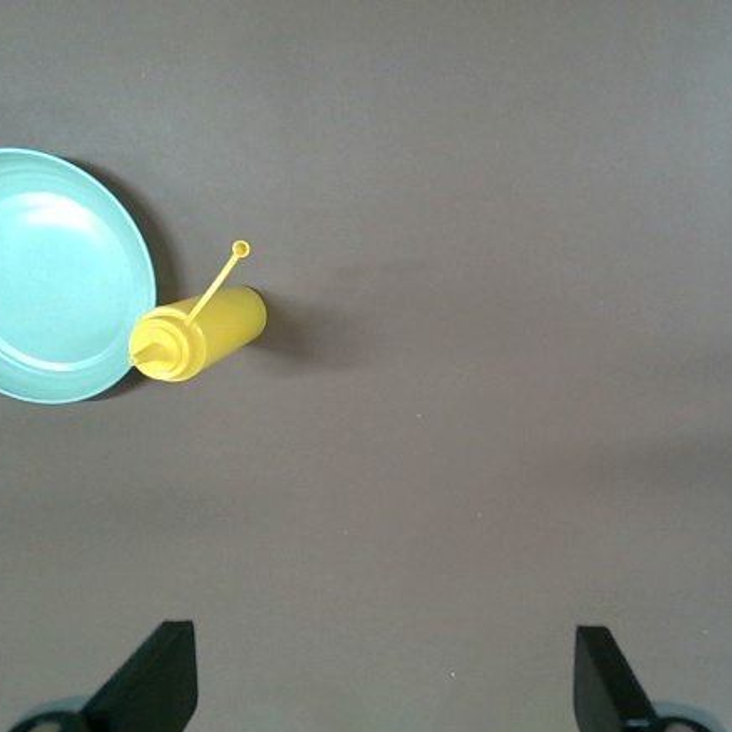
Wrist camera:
[request] Relative to my fingertips, how far to the side is the yellow bottle @ (x=186, y=335)? [centimeters] Roughly is fine.
[reply] 14 cm left
[request] From the tips of the fingers, how far forward along the approach axis is the yellow bottle @ (x=186, y=335)? [centimeters] Roughly is fine.
[reply] approximately 24 cm
[request] Gripper frame: the yellow bottle @ (x=186, y=335)'s up/down offset from the tool axis? [centimeters] Roughly is fine.
[reply] 7 cm up
